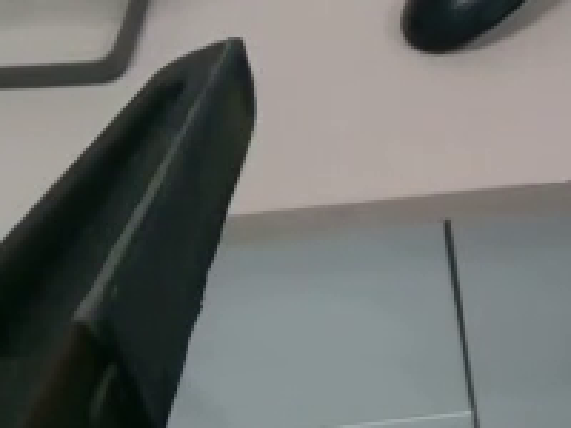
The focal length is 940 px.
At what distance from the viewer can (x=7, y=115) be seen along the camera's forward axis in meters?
0.370

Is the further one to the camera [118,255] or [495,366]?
[495,366]

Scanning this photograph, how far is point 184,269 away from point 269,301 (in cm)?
28.8

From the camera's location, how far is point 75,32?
1.268 feet

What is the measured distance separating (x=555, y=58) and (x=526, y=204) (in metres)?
0.061

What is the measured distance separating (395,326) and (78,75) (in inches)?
6.55

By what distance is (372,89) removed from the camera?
0.341 metres

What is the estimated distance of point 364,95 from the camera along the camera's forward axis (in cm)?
34.0

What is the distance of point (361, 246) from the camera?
0.359 meters

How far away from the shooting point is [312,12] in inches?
14.56

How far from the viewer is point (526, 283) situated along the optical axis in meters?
0.385

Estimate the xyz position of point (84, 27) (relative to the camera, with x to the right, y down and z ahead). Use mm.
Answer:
(-75, -73, 388)

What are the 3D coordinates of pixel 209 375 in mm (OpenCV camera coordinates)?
(-31, 73, 462)

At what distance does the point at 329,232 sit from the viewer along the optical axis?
1.075 ft

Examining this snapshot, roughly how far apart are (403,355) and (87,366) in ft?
1.214

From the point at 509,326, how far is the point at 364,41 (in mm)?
152

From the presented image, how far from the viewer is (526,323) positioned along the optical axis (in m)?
0.419

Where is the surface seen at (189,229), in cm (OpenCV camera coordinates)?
(-1.0, 0.1, 11.0)

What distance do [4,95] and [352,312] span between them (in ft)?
0.518
